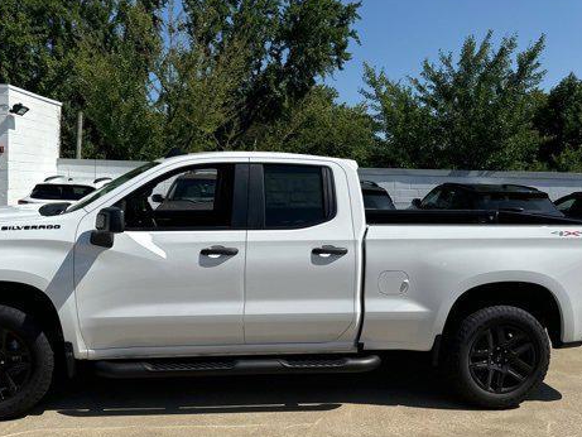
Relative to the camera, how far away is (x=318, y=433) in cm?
433

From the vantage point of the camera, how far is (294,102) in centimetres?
3455

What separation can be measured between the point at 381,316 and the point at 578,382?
233 cm

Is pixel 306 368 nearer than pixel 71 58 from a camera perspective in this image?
Yes

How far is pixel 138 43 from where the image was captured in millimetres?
23064

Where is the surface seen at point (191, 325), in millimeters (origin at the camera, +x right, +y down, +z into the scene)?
(-704, 752, 4343)

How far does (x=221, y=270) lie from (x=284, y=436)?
1.20 m

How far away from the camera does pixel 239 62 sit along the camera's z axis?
2217 centimetres

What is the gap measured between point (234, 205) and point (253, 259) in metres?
0.44

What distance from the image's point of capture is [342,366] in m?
4.54

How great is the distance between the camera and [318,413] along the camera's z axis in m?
4.70

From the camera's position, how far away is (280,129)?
3075 centimetres

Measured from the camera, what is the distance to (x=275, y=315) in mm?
4452

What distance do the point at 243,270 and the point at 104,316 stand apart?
3.33ft

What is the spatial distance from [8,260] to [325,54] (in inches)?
1267

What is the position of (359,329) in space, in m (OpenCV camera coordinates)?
(0.50, 0.81, 4.62)

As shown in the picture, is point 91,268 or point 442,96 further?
point 442,96

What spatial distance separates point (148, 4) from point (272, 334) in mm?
32733

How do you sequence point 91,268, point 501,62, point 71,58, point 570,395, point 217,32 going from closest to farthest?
1. point 91,268
2. point 570,395
3. point 501,62
4. point 71,58
5. point 217,32

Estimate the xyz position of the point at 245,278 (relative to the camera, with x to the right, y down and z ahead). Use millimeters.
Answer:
(-324, 425, 4389)

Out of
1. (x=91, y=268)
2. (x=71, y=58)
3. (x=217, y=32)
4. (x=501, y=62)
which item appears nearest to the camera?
(x=91, y=268)

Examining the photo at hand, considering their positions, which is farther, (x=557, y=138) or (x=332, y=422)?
(x=557, y=138)

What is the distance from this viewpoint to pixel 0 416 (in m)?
4.22
